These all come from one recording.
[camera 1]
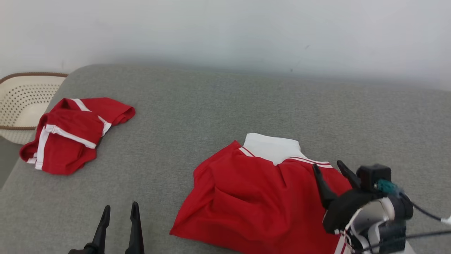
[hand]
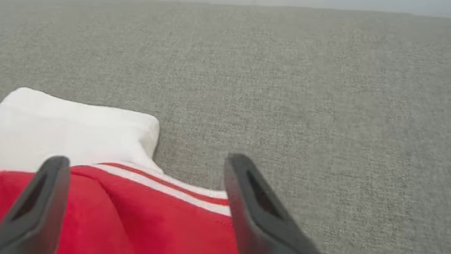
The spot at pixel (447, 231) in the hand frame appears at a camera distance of 0.189 metres.
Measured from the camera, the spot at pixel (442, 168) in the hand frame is 0.213 metres away.
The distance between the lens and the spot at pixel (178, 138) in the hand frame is 0.220 metres.
